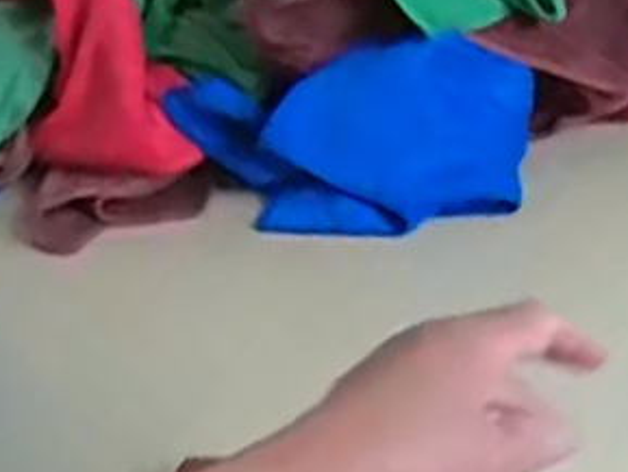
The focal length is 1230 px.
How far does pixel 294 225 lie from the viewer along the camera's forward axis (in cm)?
87.6

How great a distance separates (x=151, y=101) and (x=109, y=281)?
0.15 meters

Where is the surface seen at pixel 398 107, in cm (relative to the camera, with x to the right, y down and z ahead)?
(6.1, -9.2, 88.3)

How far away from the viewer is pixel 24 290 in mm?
861

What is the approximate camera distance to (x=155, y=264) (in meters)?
0.88

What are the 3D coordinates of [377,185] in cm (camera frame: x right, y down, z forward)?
(4.5, -3.5, 87.2)

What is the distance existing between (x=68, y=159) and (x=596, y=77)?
414 mm

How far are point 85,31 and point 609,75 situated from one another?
1.335 ft

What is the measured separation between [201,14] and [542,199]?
1.079ft

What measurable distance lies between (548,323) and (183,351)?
0.44 meters

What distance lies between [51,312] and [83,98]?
0.19 m

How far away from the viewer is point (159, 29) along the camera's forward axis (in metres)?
1.02

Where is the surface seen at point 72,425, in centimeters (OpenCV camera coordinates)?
(-16.3, 12.8, 83.7)

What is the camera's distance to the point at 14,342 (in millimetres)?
851

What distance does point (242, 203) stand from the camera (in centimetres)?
90.7

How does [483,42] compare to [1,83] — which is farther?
[1,83]

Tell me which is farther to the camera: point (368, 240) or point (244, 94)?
point (244, 94)

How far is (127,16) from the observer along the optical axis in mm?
956

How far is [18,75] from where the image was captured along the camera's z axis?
102.7cm

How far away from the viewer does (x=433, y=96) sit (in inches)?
34.70

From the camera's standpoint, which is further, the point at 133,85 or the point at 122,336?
the point at 133,85
